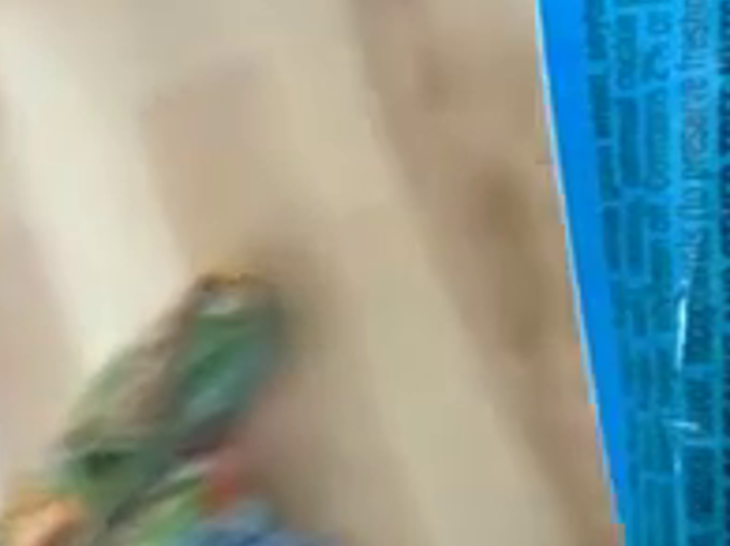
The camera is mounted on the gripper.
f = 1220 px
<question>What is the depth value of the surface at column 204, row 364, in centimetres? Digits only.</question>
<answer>36.8</answer>
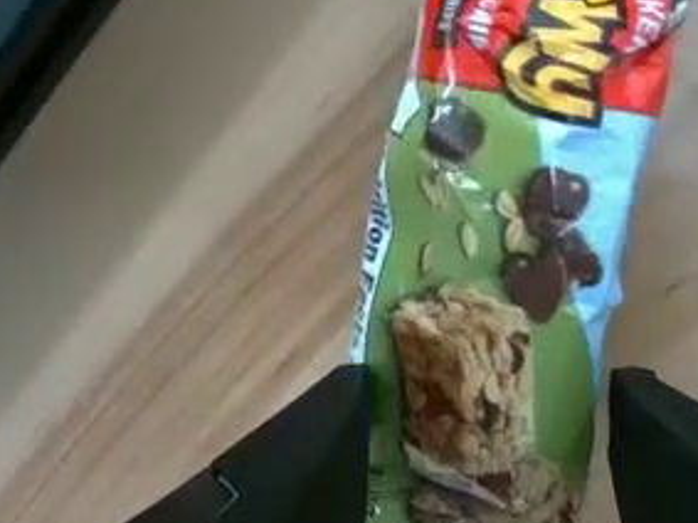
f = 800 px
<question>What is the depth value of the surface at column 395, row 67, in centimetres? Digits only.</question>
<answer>10.9</answer>
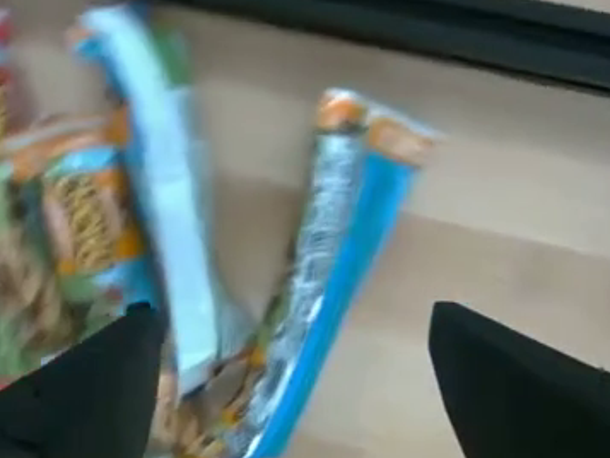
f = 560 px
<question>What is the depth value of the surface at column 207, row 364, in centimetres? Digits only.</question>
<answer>17.6</answer>
